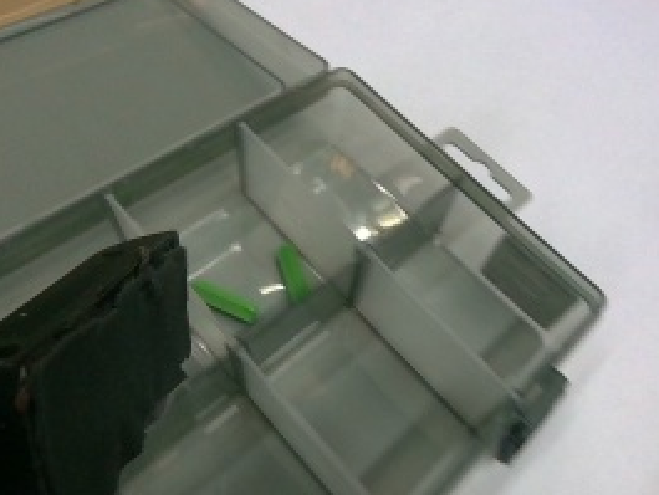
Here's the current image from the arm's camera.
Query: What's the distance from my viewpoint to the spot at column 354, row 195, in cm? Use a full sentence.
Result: The depth of the spot at column 354, row 195 is 22.2 centimeters.
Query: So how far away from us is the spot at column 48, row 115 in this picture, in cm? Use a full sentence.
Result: The depth of the spot at column 48, row 115 is 22.6 centimeters.
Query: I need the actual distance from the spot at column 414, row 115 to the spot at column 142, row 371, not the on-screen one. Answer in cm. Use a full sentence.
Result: The spot at column 414, row 115 and the spot at column 142, row 371 are 20.1 centimeters apart.
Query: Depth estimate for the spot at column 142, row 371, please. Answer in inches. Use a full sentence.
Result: The spot at column 142, row 371 has a depth from the camera of 3.1 inches.
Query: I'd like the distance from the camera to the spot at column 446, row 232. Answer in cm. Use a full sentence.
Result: The camera is separated from the spot at column 446, row 232 by 21.0 centimeters.
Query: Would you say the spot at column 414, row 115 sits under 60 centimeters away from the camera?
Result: yep
